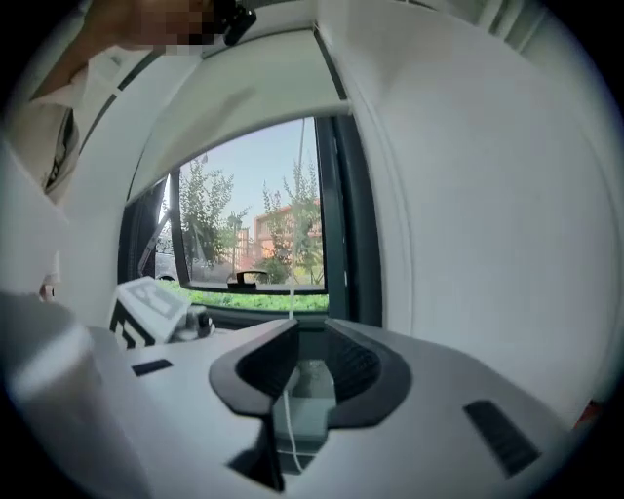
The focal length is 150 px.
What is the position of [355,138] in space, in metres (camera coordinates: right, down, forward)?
(0.084, -0.212, 0.242)

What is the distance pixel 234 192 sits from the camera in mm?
501

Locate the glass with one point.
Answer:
(243, 235)

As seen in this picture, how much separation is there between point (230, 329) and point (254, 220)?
1.194 ft

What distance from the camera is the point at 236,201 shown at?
50.4 cm

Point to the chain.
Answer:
[292,304]

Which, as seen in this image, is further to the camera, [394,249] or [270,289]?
[270,289]

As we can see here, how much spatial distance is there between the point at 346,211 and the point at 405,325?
0.665ft

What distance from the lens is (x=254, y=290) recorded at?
51.3 cm

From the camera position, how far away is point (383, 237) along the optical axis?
0.201 metres

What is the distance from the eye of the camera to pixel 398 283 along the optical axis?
164 mm

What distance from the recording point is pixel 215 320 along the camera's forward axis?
26.5cm

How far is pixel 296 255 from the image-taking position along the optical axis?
19.90 inches

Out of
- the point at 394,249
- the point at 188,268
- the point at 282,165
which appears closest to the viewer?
the point at 394,249

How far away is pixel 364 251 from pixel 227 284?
1.732 feet

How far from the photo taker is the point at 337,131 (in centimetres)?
27.0

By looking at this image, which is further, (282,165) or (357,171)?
(282,165)

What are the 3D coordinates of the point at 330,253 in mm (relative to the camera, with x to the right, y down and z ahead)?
(32, 11, 259)

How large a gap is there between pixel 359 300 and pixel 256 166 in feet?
1.778
